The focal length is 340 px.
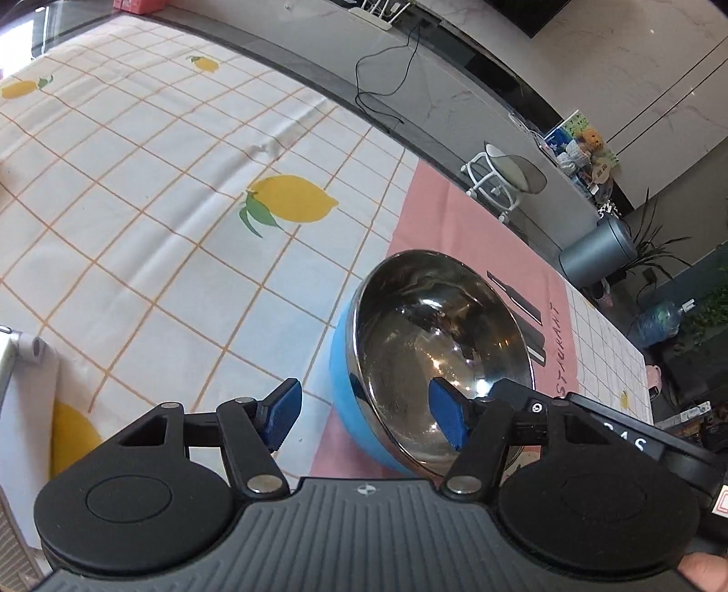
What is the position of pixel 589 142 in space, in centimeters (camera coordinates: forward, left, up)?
(127.7, -111.8, 80.1)

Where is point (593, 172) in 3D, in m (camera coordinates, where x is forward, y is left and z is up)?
(1.373, -1.180, 0.678)

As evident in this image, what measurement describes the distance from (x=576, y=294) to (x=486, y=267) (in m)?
0.243

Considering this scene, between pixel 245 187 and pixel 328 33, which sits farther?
pixel 328 33

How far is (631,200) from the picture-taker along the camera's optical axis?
1.464 m

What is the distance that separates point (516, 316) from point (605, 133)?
1.685 meters

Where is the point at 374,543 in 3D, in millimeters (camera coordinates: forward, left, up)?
(45, -1, -39)

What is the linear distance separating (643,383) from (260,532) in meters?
0.778

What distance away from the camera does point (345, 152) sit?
0.311 metres

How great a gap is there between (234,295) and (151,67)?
284 mm

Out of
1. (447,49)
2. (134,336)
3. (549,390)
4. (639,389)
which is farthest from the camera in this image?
(447,49)

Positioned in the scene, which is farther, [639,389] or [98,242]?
[639,389]

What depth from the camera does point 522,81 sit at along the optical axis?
126.3 centimetres

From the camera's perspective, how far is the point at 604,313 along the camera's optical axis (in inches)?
63.64

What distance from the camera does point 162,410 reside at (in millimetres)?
84

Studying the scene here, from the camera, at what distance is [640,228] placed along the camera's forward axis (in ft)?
4.916

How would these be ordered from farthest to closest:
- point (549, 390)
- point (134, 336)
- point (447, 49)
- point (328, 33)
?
point (447, 49), point (328, 33), point (549, 390), point (134, 336)

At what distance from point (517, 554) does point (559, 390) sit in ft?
1.128

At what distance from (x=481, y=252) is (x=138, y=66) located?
42.8 centimetres

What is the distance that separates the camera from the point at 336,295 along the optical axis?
22.8cm

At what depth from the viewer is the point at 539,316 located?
36.4cm

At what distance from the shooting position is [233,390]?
16.6 cm

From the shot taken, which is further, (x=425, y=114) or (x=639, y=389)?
(x=425, y=114)
